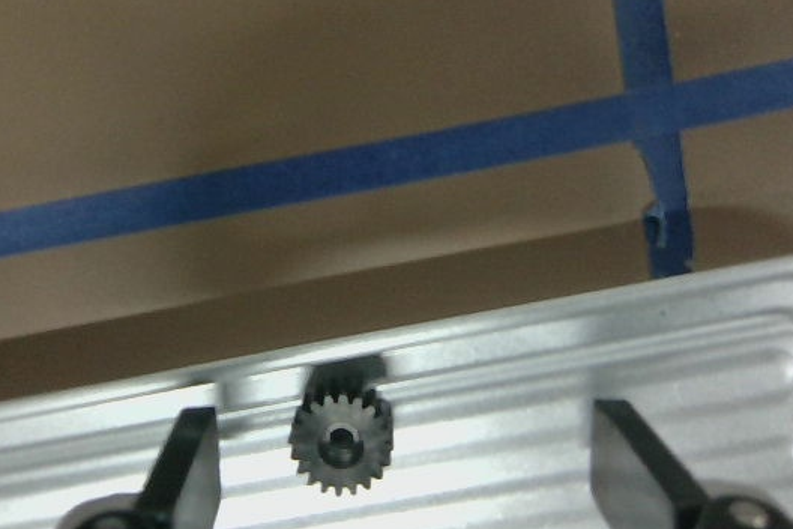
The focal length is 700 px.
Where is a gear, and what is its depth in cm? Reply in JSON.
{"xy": [341, 435], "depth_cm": 14.6}
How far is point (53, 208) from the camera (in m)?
0.15
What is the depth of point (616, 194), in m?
0.15
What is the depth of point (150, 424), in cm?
15.6
